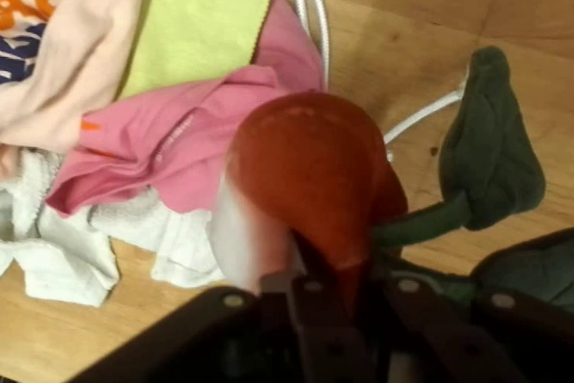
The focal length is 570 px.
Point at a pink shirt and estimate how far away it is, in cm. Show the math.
Pixel: (157, 137)
Edge pixels: (63, 214), (319, 56)
Apparent size = √((319 − 63)² + (214 − 56)²) = 301 px
True size ≈ 18.9 cm
Distance = focal length × true size / apparent size = 570 × 18.9 / 301 = 35.8 cm
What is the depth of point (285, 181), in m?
0.16
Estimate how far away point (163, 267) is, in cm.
43.1
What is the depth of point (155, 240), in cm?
42.8
